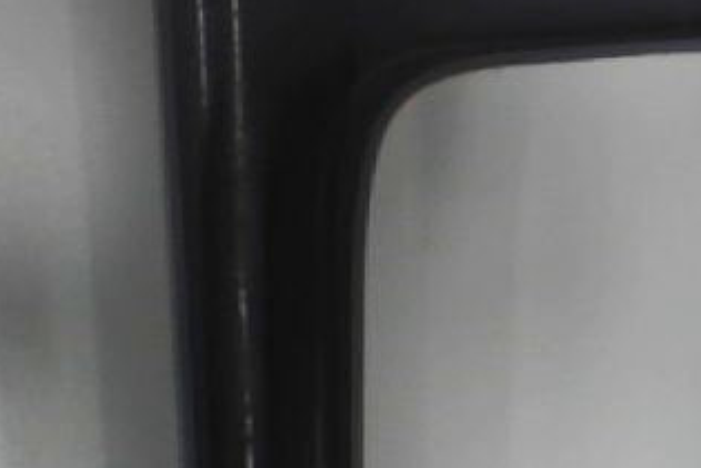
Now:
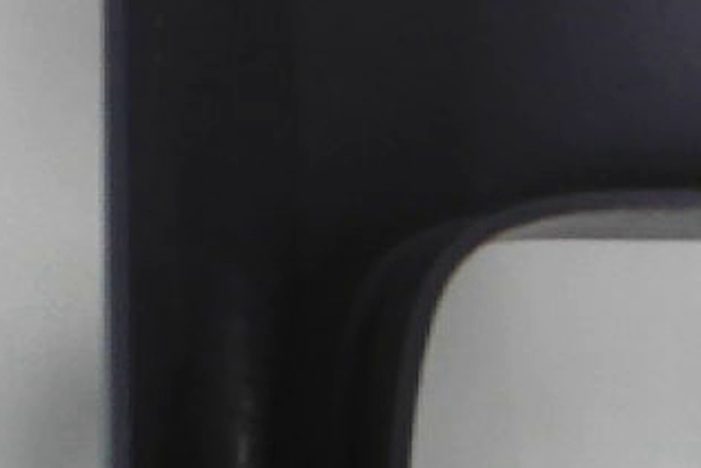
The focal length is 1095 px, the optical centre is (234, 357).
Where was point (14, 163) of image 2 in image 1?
out of view
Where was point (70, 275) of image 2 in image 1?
out of view
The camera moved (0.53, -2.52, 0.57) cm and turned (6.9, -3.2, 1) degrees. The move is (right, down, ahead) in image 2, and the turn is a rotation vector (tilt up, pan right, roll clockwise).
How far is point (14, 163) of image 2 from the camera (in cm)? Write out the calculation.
Same point in image 1: out of view, so can't triangulate
Estimated depth ≈ 17.6 cm
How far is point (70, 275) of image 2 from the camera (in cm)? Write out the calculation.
Same point in image 1: out of view, so can't triangulate
Estimated depth ≈ 18.0 cm
